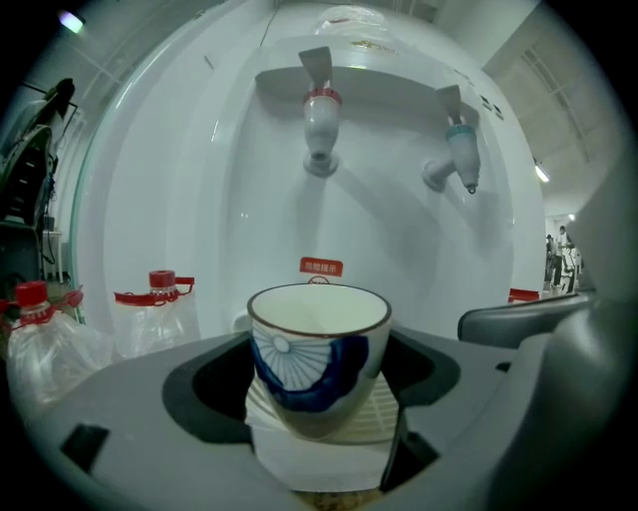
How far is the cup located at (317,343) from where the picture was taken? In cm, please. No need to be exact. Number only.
7
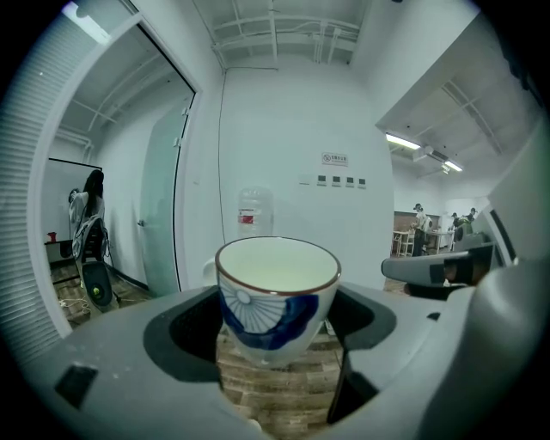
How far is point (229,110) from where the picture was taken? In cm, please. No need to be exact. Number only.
110
